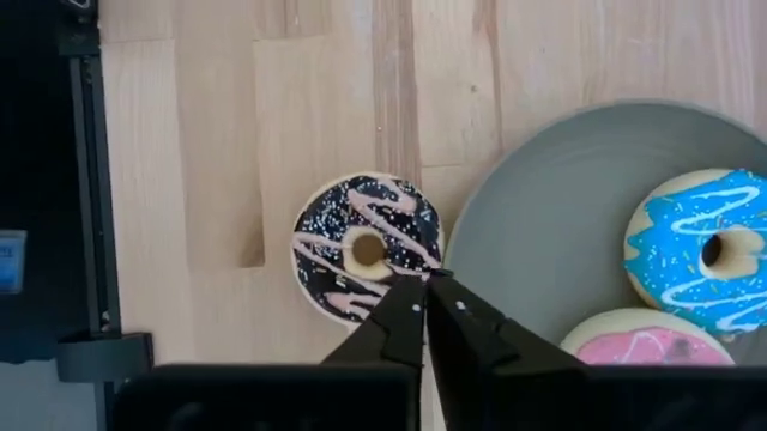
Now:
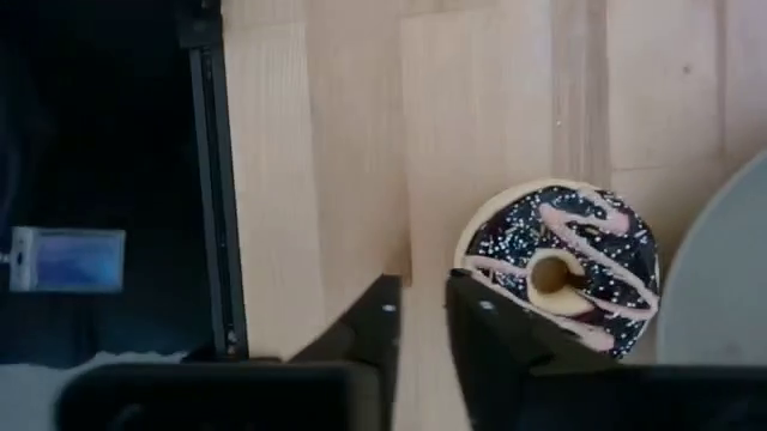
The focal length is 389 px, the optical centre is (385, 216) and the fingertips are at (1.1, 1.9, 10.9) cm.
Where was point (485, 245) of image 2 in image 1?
[307, 223]
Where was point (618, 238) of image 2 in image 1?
[408, 216]
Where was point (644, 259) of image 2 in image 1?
[427, 232]
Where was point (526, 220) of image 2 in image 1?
[337, 203]
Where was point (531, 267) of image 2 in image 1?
[350, 242]
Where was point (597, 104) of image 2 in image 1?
[409, 114]
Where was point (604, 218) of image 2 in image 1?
[396, 200]
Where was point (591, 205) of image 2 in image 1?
[387, 190]
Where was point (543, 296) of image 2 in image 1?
[363, 267]
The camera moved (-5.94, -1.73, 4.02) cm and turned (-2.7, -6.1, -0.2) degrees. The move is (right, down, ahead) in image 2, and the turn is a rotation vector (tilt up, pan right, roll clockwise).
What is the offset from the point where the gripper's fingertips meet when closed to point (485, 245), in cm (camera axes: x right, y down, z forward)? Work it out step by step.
Same point in image 1: (307, 223)
Lens distortion: small
With the camera's turn undone = (307, 223) rotated by (2.7, 6.1, 0.2) degrees = (349, 204)
Parallax in x = 349 − 485 = -136 px
Pixels from centre = 349 − 385 = -36 px
Depth = (focal length × move right − pixels from centre × move ahead) / parallax = (389 × (-5.94) − (-36) × 4.02) / (-136) = (-2310.66 − (-144.72)) / (-136) = -2165.94 / (-136) = 15.9 cm
Right of the camera = (x − centre x) × depth / focal length = (485 − 385) × 15.9 / 389 = 4.1 cm
Down from the camera = (y − centre y) × depth / focal length = (245 − 216) × 15.9 / 389 = 1.2 cm
From the fingertips = (right, down, depth) − fingertips = (4.1, 1.2, 15.9) − (1.1, 1.9, 10.9) = (3.0, -0.7, 5.0) cm
Between the fingers? no
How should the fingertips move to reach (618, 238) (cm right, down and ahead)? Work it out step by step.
Same point in image 1: (408, 216)
Lens distortion: small
With the camera's turn undone = (408, 216) rotated by (2.7, 6.1, 0.2) degrees = (450, 198)
Parallax in x = 450 − 618 = -168 px
Pixels from centre = 450 − 385 = 65 px
Depth = (focal length × move right − pixels from centre × move ahead) / parallax = (389 × (-5.94) − 65 × 4.02) / (-168) = (-2310.66 − 261.3) / (-168) = -2571.96 / (-168) = 15.3 cm
Right of the camera = (x − centre x) × depth / focal length = (618 − 385) × 15.3 / 389 = 9.2 cm
Down from the camera = (y − centre y) × depth / focal length = (238 − 216) × 15.3 / 389 = 0.9 cm
From the fingertips = (right, down, depth) − fingertips = (9.2, 0.9, 15.3) − (1.1, 1.9, 10.9) = (8.1, -1.0, 4.4) cm
Between the fingers? no
